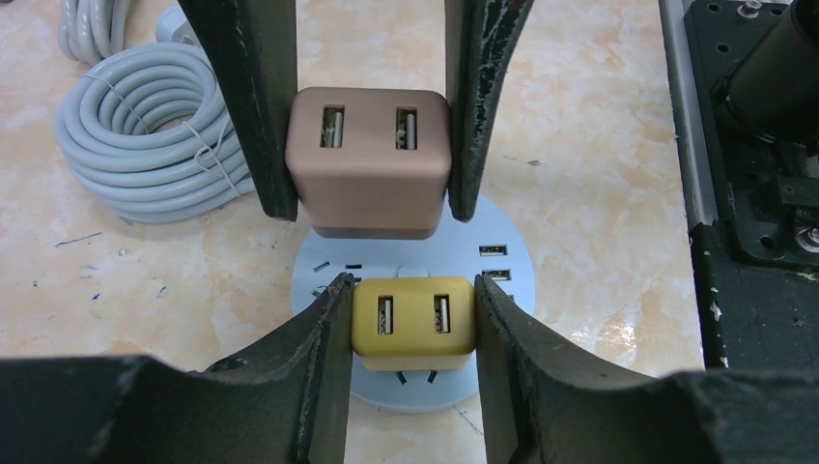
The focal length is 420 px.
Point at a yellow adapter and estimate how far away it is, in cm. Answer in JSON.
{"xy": [413, 311], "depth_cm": 13.1}
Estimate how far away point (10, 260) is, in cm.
22.4
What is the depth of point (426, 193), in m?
0.106
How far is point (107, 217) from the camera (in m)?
0.235
